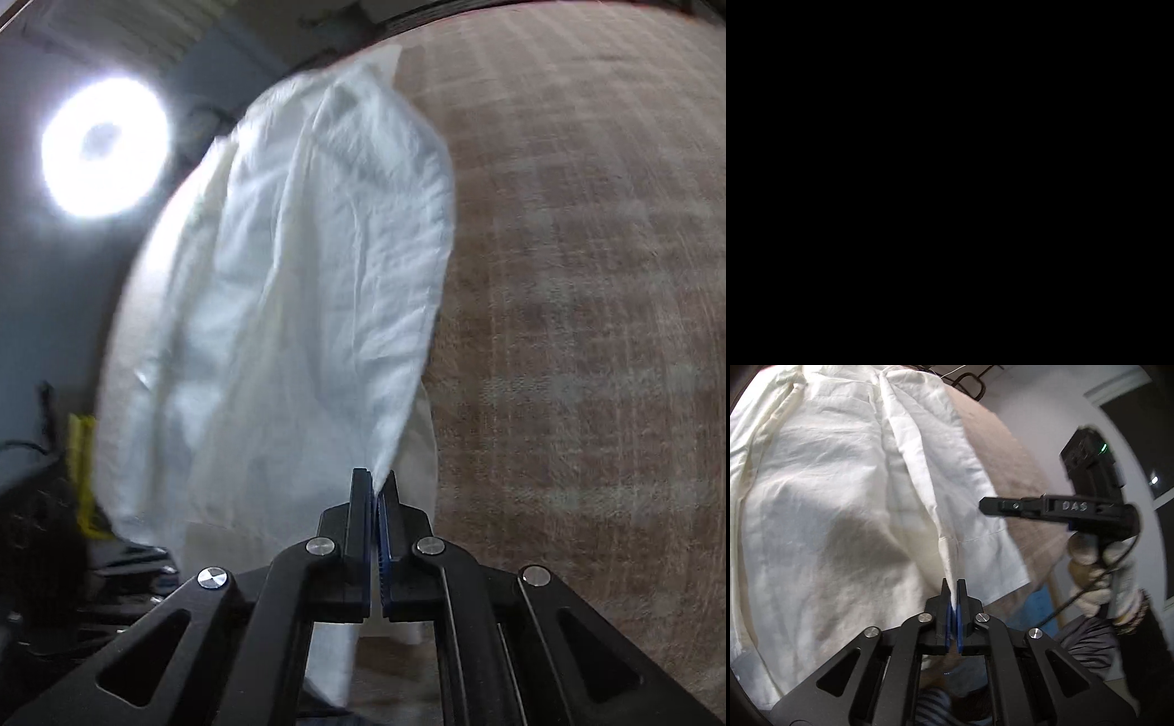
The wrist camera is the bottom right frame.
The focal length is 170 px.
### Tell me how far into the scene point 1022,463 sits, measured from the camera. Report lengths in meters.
0.494 m

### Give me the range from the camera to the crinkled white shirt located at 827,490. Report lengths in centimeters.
10.1 cm

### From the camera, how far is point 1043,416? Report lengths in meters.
0.834 m

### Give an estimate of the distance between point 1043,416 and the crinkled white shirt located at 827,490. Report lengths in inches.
53.4 in

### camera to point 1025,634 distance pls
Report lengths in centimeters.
6.7 cm

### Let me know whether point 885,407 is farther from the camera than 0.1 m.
yep

